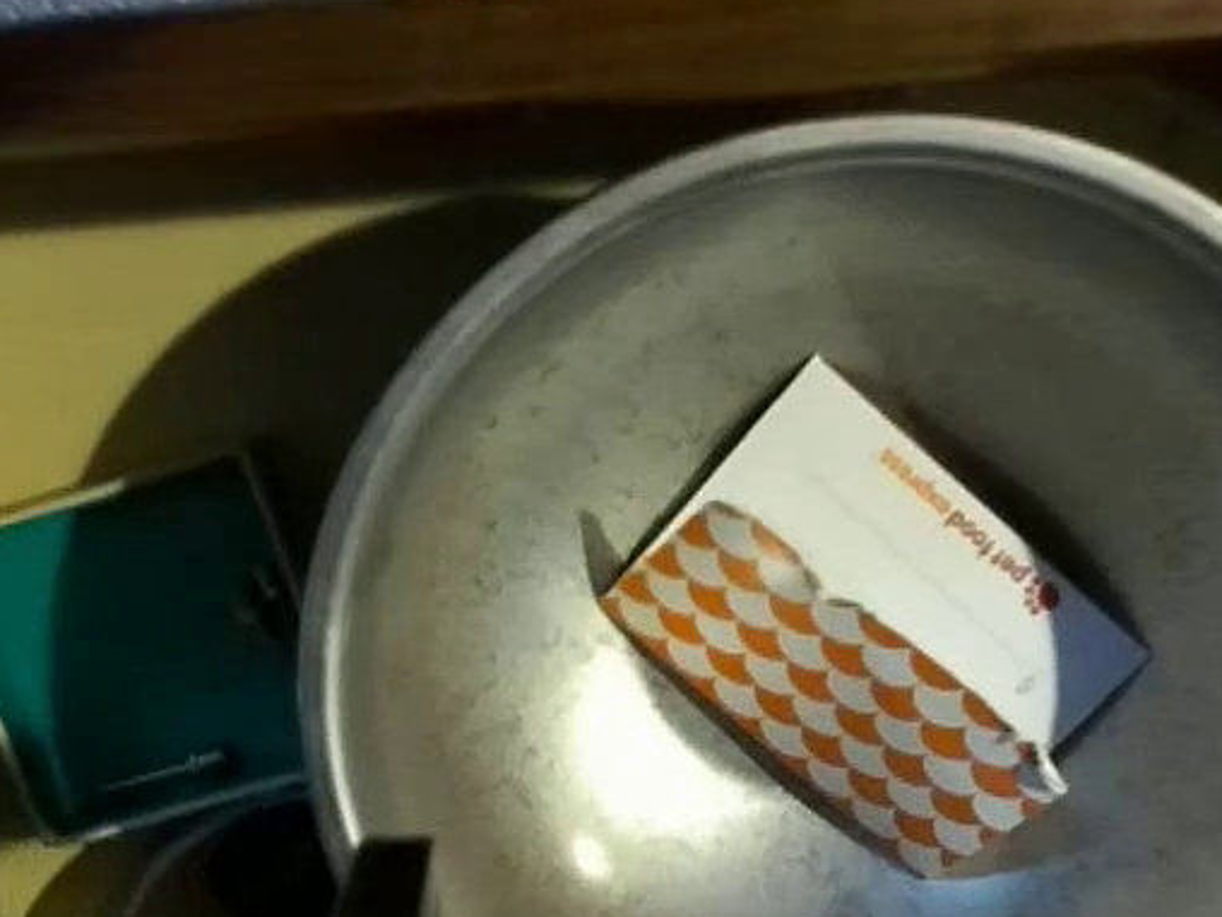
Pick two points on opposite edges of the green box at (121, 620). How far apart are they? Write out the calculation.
Real size ≈ 7.1 cm
Endpoints: (89, 490), (171, 817)
Size in pixels = √((171 - 89)² + (817 - 490)²) = 337 px
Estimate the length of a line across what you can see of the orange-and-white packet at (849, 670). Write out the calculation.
Real size ≈ 7.0 cm
Endpoints: (767, 763), (994, 510)
Size in pixels = √((994 - 767)² + (763 - 510)²) = 340 px
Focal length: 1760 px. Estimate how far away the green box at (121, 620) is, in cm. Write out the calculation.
Depth = focal length · real size / size in pixels = 1760 · 7.1 / 337 = 37.1 cm
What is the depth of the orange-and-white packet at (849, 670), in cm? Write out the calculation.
Depth = focal length · real size / size in pixels = 1760 · 7.0 / 340 = 36.2 cm
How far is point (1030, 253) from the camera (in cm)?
31.4
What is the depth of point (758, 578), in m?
0.338
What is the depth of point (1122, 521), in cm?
35.5
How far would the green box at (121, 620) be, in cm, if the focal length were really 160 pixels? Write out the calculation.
Depth = focal length · real size / size in pixels = 160 · 7.1 / 337 = 3.4 cm
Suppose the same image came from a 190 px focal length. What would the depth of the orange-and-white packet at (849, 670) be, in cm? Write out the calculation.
Depth = focal length · real size / size in pixels = 190 · 7.0 / 340 = 3.9 cm
